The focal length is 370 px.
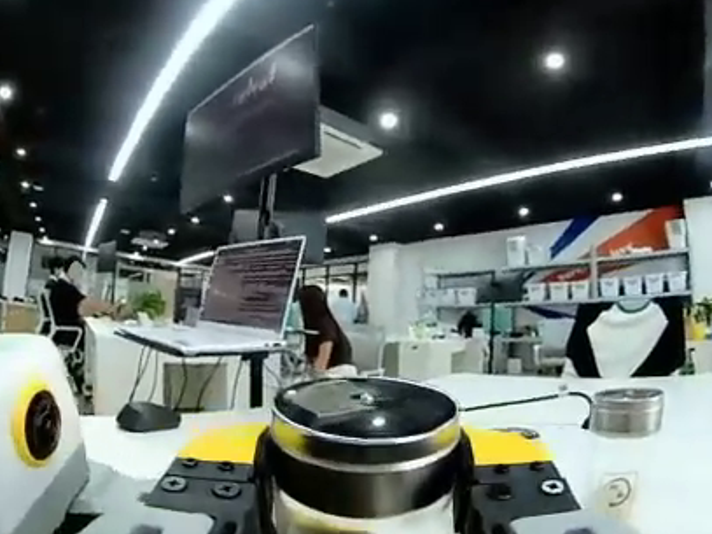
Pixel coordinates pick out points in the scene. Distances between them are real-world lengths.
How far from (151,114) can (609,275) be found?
17.992 ft

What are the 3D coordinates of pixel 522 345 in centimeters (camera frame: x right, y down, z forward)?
(228.6, 109.2, 465.9)

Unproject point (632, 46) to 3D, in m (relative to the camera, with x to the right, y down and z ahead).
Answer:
(2.103, -1.691, 1.845)

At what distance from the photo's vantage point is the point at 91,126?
311.5cm

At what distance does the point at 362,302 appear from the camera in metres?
5.951

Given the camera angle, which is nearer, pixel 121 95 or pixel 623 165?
pixel 121 95

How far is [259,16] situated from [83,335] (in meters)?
2.975

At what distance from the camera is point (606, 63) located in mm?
2134

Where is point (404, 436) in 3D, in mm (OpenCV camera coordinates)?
(12, 41, 83)

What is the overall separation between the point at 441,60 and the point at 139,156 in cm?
365.4

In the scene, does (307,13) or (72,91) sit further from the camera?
(72,91)

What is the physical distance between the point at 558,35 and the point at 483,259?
387.9 cm

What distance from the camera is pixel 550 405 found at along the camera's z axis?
0.645 m

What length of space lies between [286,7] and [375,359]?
2.593 m

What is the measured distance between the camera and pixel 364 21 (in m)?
2.176

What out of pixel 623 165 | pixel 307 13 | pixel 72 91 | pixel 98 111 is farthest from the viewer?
pixel 623 165

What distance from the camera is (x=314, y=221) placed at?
2.212m

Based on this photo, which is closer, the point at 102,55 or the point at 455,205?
the point at 102,55

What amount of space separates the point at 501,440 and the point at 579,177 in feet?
16.952

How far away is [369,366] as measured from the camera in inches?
104.02

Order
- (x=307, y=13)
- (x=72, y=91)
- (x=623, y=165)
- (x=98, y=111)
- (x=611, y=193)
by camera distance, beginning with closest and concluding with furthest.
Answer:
(x=307, y=13) → (x=72, y=91) → (x=98, y=111) → (x=623, y=165) → (x=611, y=193)

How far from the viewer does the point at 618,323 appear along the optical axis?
1005 mm

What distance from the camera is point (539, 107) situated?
2.912 metres
